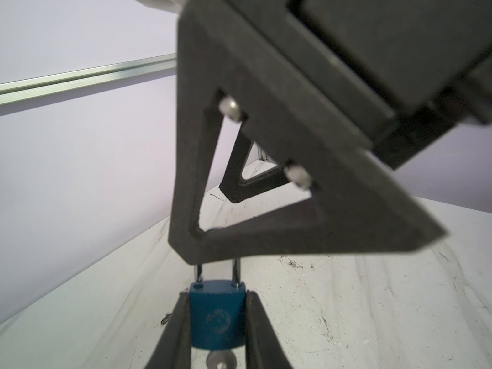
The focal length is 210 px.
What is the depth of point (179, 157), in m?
0.065
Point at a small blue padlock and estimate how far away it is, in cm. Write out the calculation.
Location: (217, 297)
Endpoints: (189, 306), (245, 303)
Span in pixels = √((245 - 189)² + (306 - 303)²) = 56 px
Real span ≈ 2.3 cm
Distance = focal length · real span / span in pixels = 210 · 2.3 / 56 = 8.6 cm
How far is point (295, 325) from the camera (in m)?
0.332
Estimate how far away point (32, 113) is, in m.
0.418
